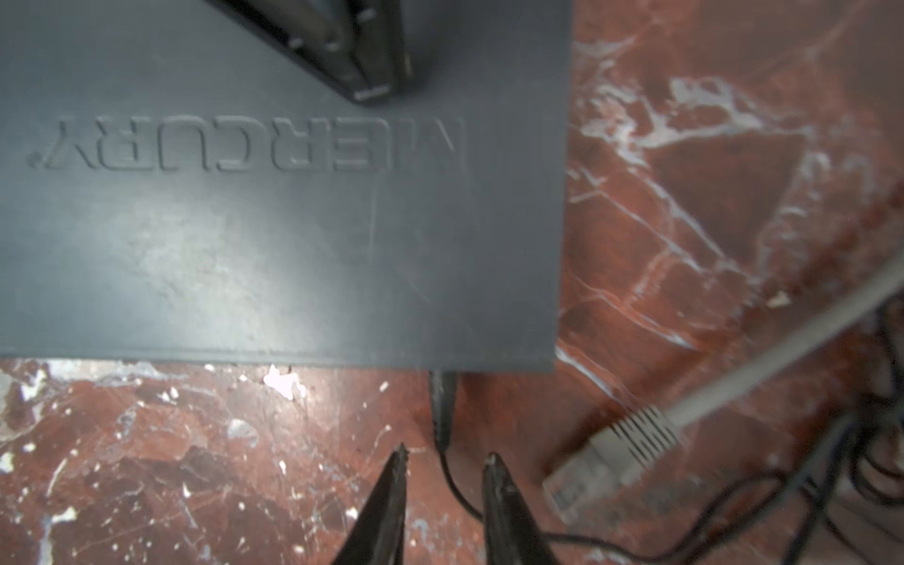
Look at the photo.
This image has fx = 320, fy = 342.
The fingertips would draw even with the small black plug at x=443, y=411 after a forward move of 0.012 meters.
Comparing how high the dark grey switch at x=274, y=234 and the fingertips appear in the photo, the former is higher.
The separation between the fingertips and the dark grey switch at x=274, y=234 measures 0.077 meters.
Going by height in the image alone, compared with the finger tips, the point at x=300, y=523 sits lower.
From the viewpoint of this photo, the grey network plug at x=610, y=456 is 0.098 meters away.
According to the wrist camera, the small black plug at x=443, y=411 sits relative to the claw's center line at 0.009 meters up.
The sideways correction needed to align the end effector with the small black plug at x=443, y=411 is 0.002 meters to the right.
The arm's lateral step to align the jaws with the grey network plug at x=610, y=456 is 0.054 meters to the right.
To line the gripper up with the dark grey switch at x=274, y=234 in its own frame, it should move 0.043 meters to the left and 0.061 meters up.
